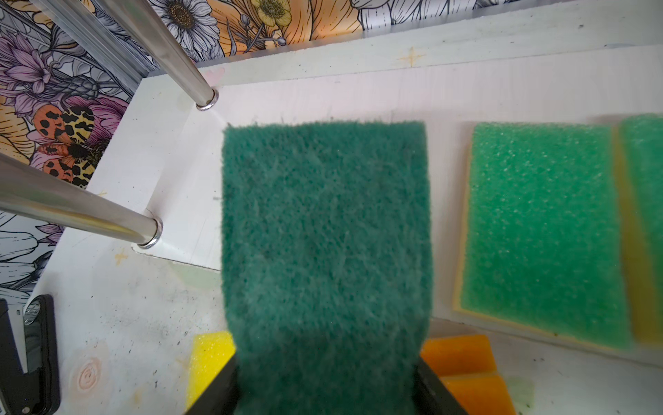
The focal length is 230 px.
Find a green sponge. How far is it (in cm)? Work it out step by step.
Position in the image: (539, 273)
Endpoints: (541, 331), (551, 124)
Span in pixels = √((551 - 541)² + (331 - 124)²) = 207 px
Physical span ≈ 11.3 cm
Depth = focal length · physical span / span in pixels = 230 · 11.3 / 207 = 12.6 cm
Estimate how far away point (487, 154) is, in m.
0.147
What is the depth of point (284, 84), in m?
0.252
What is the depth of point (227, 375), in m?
0.072
